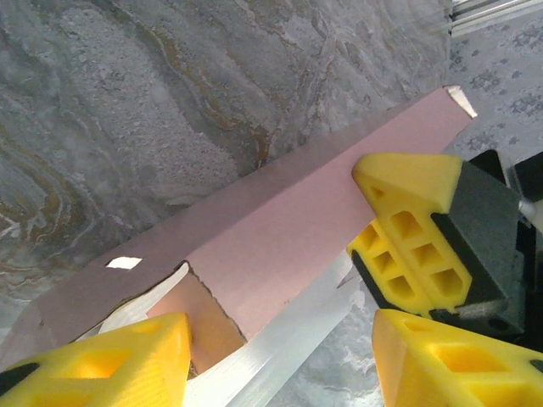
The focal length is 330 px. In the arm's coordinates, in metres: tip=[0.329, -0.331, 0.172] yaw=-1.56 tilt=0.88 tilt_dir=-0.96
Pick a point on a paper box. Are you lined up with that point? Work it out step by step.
Paper box: pixel (255, 242)
Going straight down, the gripper lands at: (278, 328)
Error right in the picture: about -0.001 m
Error up in the picture: about 0.024 m
Picture right, in the arm's axes = (cos(yaw), sin(yaw)) = (cos(-1.56), sin(-1.56)) = (0.011, -1.000)
Picture up, in the arm's axes = (-sin(yaw), cos(yaw)) = (1.000, 0.011)
Move = error right * picture right + error up * picture up = -0.001 * (0.011, -1.000) + 0.024 * (1.000, 0.011) = (0.024, 0.001) m
New position = tip + move = (0.329, -0.331) + (0.024, 0.001) = (0.353, -0.330) m
Distance to move = sqrt(0.024^2 + 0.001^2) = 0.024 m
Lined up (within 0.02 m)? 0.024 >= 0.02, so no
